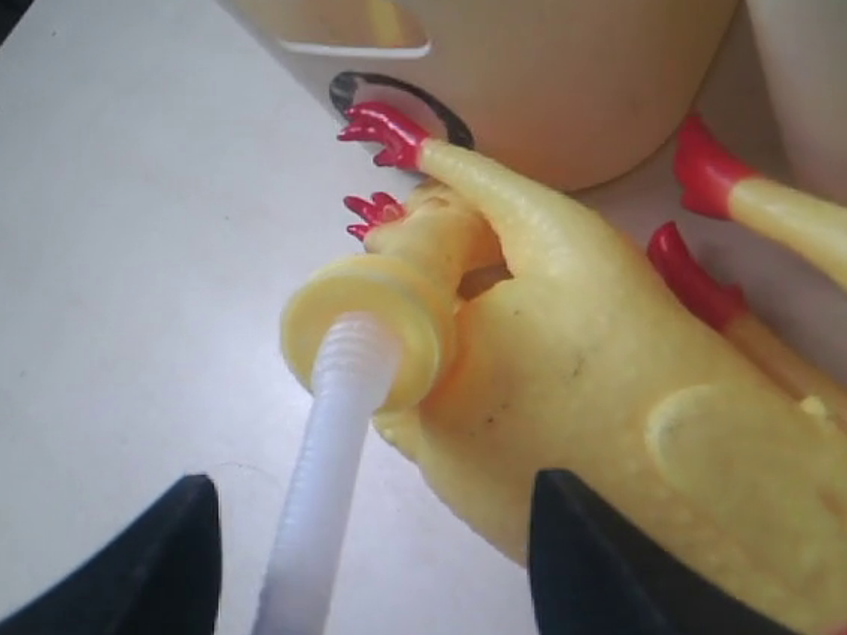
What lateral offset separates the feet at (x=708, y=171) from the gripper's fingertips in centimetres?
right: 8.8

How far is the feet at (x=708, y=171) from me, looking through this camera in centimetres? Leave out the unit.
19.7

